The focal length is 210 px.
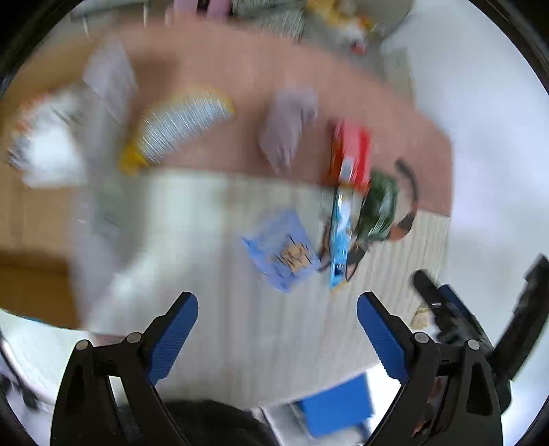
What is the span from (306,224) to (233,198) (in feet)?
0.317

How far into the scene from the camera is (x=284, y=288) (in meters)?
0.267

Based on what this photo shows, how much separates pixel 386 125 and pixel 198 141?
11.75 inches

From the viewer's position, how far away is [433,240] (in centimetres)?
42.8

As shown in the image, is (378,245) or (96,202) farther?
(378,245)

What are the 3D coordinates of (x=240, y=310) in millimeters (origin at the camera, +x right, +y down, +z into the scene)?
(-44, 96, 248)

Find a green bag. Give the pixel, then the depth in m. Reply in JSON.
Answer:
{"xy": [377, 206], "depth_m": 0.293}

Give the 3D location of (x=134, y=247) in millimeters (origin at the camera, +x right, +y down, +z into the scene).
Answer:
(-149, 16, 185)

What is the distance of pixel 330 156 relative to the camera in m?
0.258

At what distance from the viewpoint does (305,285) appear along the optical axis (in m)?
0.279

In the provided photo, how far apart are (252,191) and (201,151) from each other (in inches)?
2.80

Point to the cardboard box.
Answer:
(27,213)

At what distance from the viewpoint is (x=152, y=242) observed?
0.635ft

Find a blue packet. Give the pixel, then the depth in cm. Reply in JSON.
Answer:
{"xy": [280, 254], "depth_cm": 25.4}

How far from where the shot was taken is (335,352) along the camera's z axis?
34.6 cm

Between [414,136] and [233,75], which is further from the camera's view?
[414,136]

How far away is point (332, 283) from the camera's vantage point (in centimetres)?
29.8

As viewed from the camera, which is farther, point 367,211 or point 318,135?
point 367,211

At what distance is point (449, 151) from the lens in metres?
0.414

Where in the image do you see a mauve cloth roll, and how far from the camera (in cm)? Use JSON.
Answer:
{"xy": [288, 127], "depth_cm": 22.7}

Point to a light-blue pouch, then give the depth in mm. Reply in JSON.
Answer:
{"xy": [341, 226], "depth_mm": 276}

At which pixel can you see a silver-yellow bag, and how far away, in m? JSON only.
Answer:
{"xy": [178, 127], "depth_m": 0.180}

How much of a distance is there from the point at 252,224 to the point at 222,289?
83 millimetres
